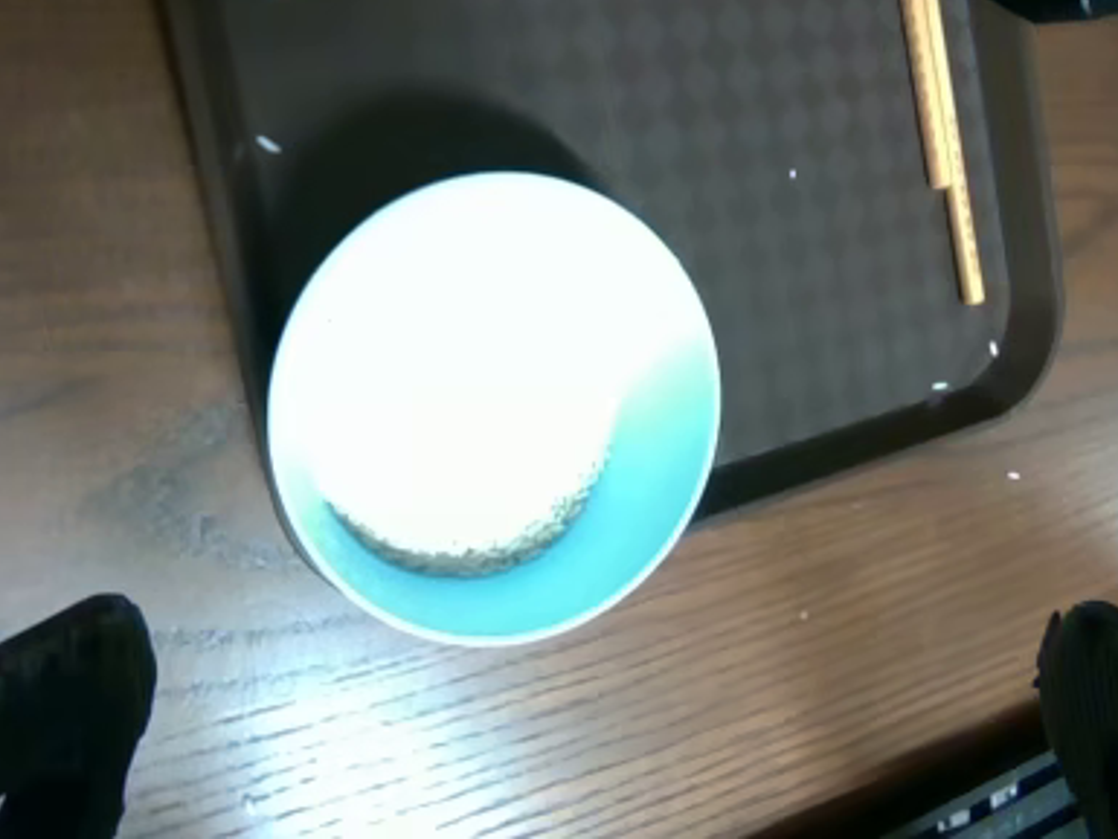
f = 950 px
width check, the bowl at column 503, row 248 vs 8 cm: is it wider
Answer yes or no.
yes
